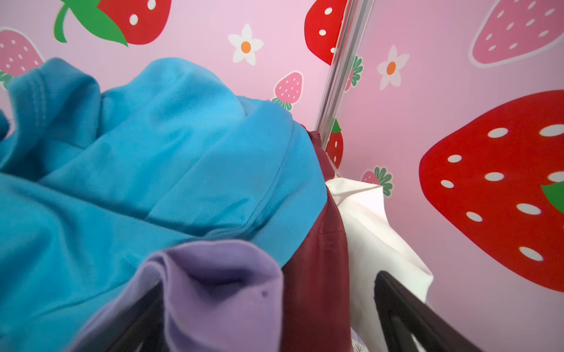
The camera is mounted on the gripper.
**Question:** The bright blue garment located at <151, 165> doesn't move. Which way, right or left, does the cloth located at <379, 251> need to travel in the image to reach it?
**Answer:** left

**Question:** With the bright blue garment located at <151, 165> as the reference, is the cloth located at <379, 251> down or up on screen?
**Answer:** down

